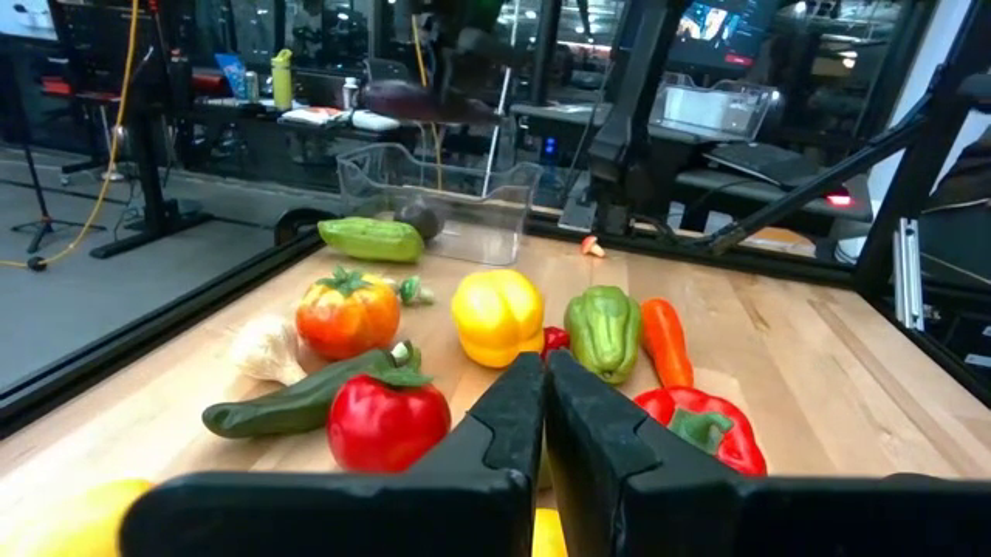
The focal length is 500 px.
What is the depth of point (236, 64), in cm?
225.1
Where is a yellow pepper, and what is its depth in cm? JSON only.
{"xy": [497, 304], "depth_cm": 40.7}
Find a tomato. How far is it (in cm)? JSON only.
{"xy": [349, 304], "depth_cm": 39.1}
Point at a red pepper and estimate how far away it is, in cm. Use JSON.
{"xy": [703, 418], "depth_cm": 26.6}
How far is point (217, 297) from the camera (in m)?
0.470
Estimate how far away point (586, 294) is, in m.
0.474
